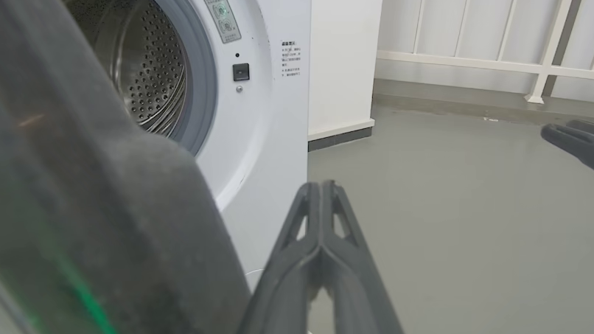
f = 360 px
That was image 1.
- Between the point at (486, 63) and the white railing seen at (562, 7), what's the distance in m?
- Approximately 0.37m.
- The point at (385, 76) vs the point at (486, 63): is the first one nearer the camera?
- No
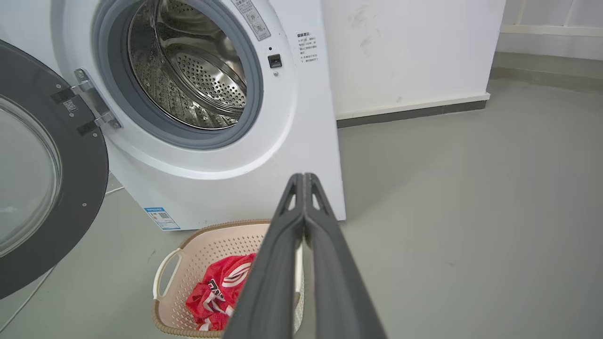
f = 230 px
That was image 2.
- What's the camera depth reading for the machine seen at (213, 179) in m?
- Its depth is about 0.60m.
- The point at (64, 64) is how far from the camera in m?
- Roughly 0.45m from the viewpoint.
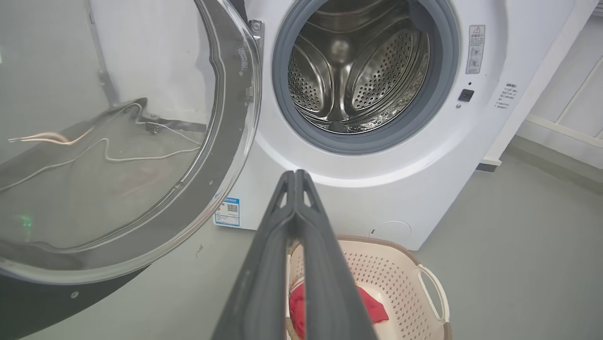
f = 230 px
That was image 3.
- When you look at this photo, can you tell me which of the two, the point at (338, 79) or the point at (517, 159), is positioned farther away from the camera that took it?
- It's the point at (517, 159).
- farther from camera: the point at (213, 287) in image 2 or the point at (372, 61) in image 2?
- The point at (372, 61) in image 2 sits farther back.
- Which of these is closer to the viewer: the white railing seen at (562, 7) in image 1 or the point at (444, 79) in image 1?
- The nearer one is the white railing seen at (562, 7) in image 1.
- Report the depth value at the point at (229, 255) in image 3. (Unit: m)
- About 0.62m from the camera.
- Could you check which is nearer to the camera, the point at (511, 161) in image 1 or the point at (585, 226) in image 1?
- The point at (585, 226) in image 1 is the nearer one.
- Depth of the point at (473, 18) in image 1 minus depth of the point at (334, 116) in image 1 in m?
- The point at (473, 18) in image 1 sits 0.27m further back.
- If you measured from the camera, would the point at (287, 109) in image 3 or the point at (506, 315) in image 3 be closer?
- The point at (287, 109) in image 3.
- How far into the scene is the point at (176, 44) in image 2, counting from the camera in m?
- Around 0.77m.
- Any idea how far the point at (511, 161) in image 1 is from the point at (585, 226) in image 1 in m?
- roughly 0.38m
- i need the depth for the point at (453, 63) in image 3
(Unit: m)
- Roughly 0.41m from the viewpoint.
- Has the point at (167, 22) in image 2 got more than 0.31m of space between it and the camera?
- Yes
